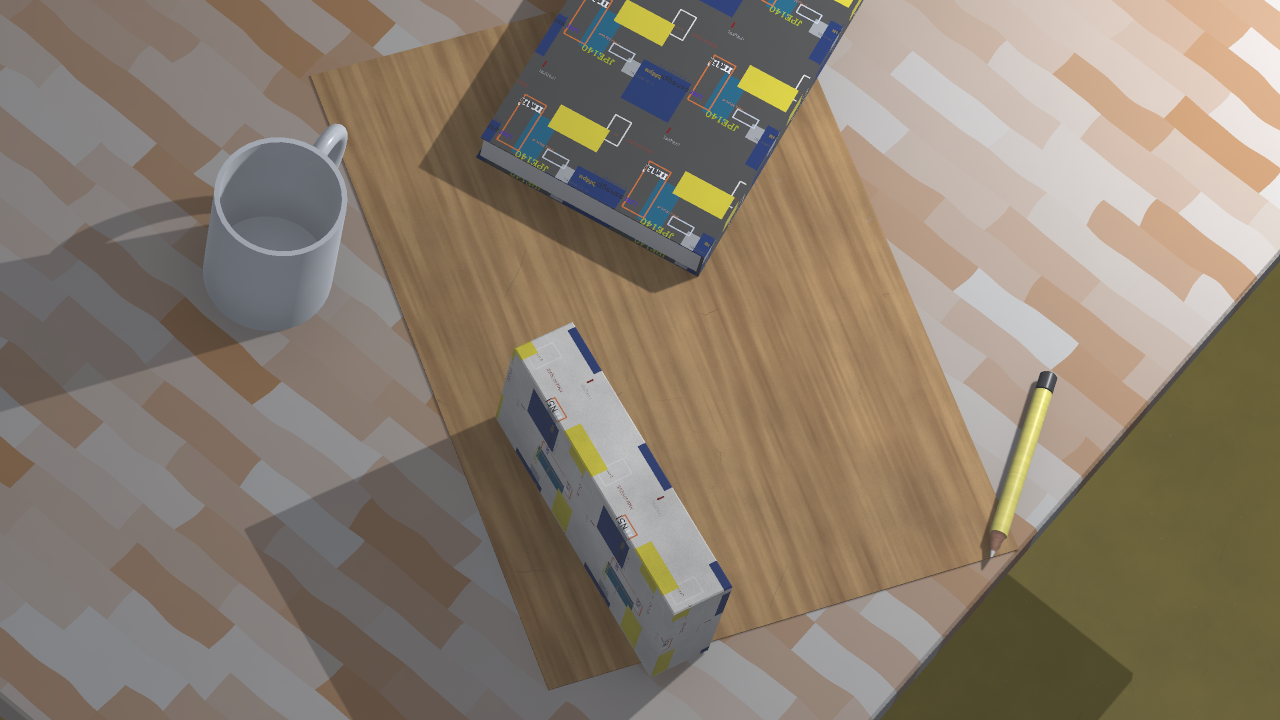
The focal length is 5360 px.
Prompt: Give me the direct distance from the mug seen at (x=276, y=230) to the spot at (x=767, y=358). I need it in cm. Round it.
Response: Roughly 29 cm.

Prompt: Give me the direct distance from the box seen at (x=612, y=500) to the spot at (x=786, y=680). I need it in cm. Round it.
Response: Roughly 15 cm.

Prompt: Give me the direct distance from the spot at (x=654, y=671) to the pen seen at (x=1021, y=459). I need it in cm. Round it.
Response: Roughly 25 cm.

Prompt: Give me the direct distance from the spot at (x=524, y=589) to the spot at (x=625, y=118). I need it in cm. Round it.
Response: Roughly 29 cm.

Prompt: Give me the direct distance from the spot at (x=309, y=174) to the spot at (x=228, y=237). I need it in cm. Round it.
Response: Roughly 7 cm.

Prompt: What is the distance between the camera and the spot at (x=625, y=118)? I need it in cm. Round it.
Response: Roughly 306 cm.

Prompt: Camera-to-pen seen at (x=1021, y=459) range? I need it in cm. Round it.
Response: Roughly 302 cm.

